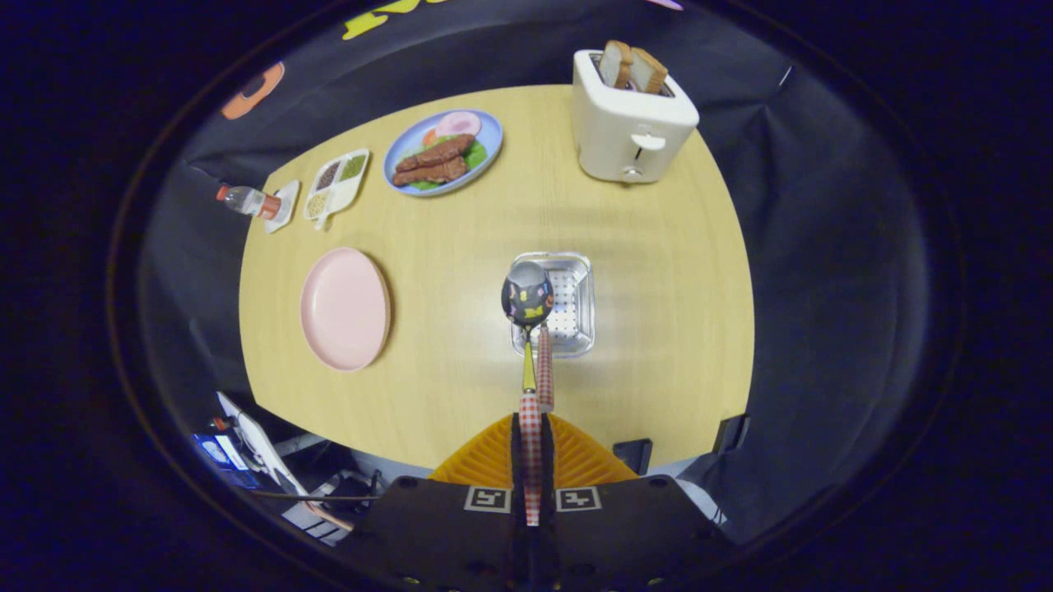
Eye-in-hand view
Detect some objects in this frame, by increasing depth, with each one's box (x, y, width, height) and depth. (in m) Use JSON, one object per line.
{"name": "white toaster", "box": [572, 49, 127, 134], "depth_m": 0.208}
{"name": "silver metal tray", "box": [511, 252, 84, 106], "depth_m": 0.311}
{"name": "brown cooked meat", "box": [392, 155, 76, 32], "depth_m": 0.315}
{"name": "brown cooked meat", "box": [396, 134, 79, 38], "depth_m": 0.316}
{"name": "blue plate", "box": [383, 109, 120, 88], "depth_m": 0.339}
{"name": "pink plate", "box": [300, 247, 90, 125], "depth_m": 0.341}

